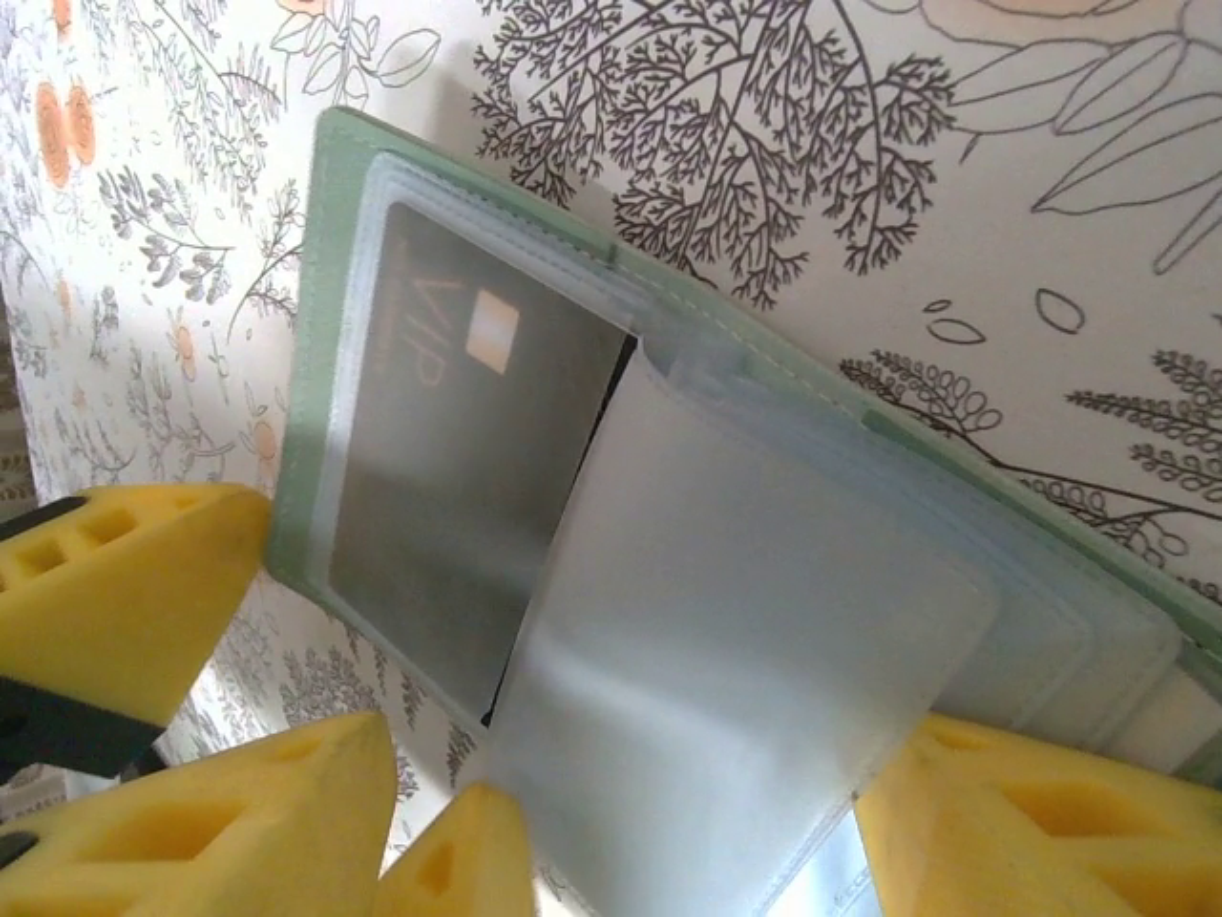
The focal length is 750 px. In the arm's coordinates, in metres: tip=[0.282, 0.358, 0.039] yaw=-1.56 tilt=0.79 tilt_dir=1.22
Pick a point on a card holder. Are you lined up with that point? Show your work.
Card holder: at (314, 346)
Spot straight below the gripper: (667, 716)
Offset right in the image ≈ -0.078 m
Offset up in the image ≈ 0.049 m
Image right, in the arm's axes = (cos(yaw), sin(yaw)) = (cos(-1.56), sin(-1.56)) = (0.011, -1.000)
Image up, in the arm's axes = (-sin(yaw), cos(yaw)) = (1.000, 0.011)
Move = offset right × image right + offset up × image up = -0.078 × (0.011, -1.000) + 0.049 × (1.000, 0.011) = (0.048, 0.079) m
New position = tip + move = (0.282, 0.358) + (0.048, 0.079) = (0.330, 0.437) m
Length of the move = √(0.048² + 0.079²) = 0.092 m
Lined up (within 0.02 m)? 0.092 ≥ 0.02, so no
